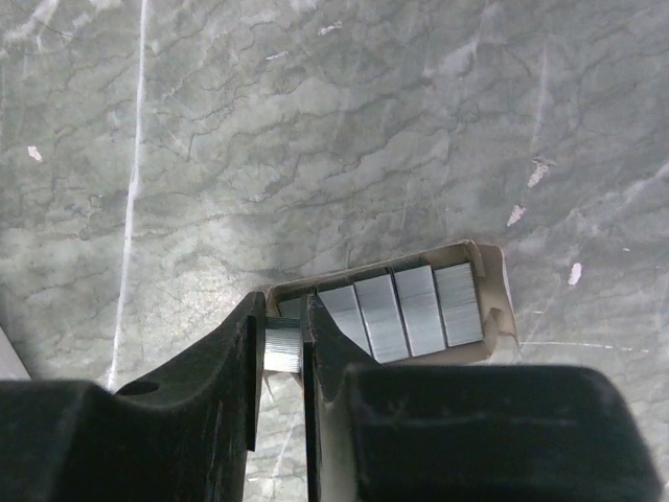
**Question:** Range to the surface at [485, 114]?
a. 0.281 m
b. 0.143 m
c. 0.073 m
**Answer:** b

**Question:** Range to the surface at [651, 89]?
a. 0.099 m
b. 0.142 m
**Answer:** b

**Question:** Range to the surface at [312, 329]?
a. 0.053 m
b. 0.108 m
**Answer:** b

